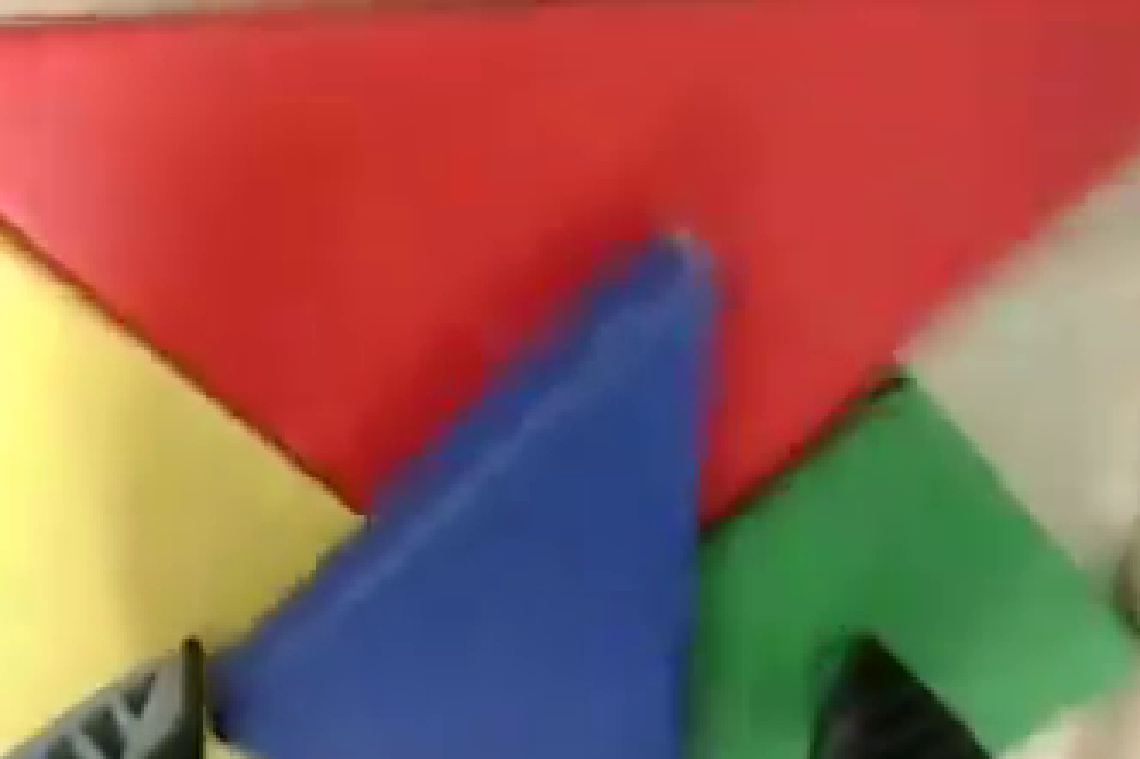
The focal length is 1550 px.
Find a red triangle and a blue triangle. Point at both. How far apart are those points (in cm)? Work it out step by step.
Red triangle: pixel (338, 204), depth ≈ 10.4 cm
Blue triangle: pixel (465, 685), depth ≈ 11.5 cm
Gap in the image plane ≈ 3.5 cm
Depth gap = 11.5 − 10.4 = 1.1 cm
Distance = √(gap in the image plane² + depth gap²) = √(3.5² + 1.1²) = 3.7 cm
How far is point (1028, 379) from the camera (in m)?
0.121
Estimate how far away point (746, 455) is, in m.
0.114
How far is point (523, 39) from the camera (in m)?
0.099
